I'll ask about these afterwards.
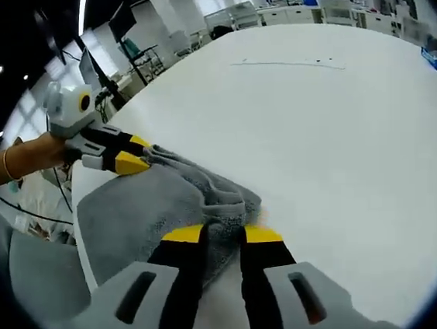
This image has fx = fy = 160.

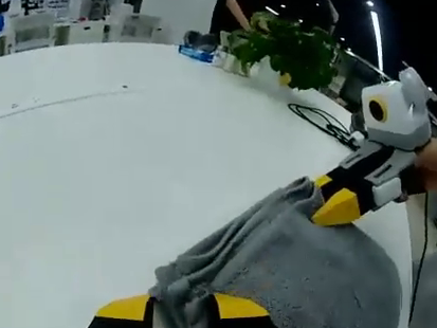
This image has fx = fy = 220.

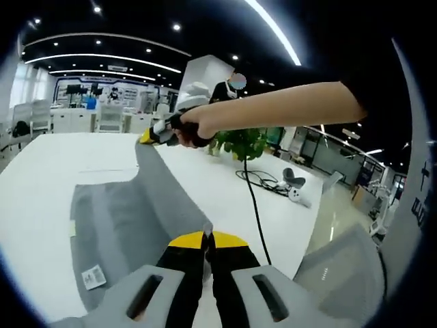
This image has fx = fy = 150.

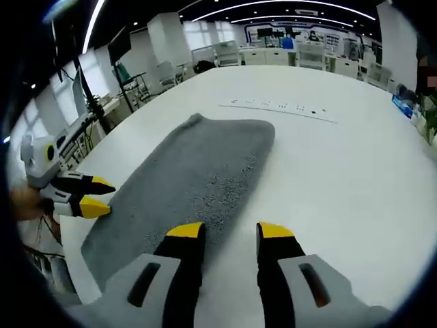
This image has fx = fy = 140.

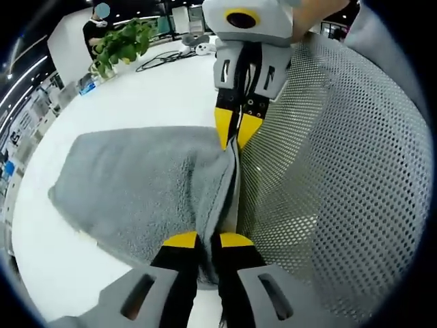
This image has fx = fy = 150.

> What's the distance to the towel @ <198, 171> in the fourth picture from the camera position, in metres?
0.179m.
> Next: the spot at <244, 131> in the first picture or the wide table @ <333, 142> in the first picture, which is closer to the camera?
The wide table @ <333, 142> in the first picture.
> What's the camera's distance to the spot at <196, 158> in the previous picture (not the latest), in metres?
0.199m.
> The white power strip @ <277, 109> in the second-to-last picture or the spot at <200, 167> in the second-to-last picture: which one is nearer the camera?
The spot at <200, 167> in the second-to-last picture.
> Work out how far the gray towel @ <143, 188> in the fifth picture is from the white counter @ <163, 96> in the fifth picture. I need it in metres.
0.235m.
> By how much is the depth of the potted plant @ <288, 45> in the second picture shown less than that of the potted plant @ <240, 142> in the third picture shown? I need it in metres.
0.147m.
